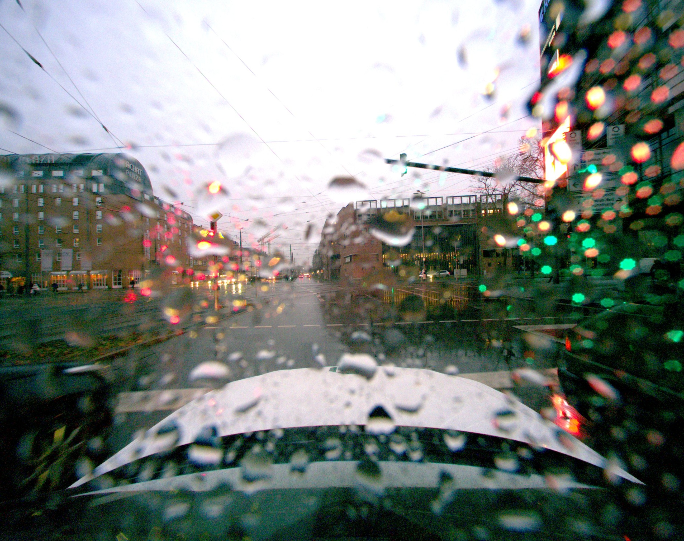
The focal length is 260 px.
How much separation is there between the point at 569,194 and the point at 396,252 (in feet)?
173

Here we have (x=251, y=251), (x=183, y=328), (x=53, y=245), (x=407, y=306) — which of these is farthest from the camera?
(x=53, y=245)

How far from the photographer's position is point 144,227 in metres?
59.3

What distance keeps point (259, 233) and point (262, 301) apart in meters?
4.52

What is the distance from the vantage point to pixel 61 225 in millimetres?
52168

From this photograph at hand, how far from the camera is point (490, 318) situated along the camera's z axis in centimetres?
801

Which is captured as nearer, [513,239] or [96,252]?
[513,239]

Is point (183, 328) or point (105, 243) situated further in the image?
point (105, 243)

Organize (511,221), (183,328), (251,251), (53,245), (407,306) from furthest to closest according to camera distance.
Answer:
(53,245) → (407,306) → (511,221) → (251,251) → (183,328)

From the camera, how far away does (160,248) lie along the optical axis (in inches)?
2561

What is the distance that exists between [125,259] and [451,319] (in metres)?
66.3

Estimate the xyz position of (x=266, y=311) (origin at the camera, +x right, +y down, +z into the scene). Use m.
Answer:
(-3.35, 1.75, 10.68)

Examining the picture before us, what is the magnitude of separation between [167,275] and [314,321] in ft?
253

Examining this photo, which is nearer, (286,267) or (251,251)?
(251,251)

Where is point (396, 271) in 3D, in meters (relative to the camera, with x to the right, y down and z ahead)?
(12.62, 0.57, 64.61)

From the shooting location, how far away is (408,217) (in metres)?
66.8

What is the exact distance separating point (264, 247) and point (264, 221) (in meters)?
1.10

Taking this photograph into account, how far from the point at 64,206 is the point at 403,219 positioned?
7330cm

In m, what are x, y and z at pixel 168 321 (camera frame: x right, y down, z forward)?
(-6.41, 1.86, 9.19)

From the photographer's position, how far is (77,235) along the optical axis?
2046 inches

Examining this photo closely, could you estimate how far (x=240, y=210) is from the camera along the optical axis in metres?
10.5

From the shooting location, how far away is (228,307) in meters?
13.1

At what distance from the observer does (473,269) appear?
63.4m
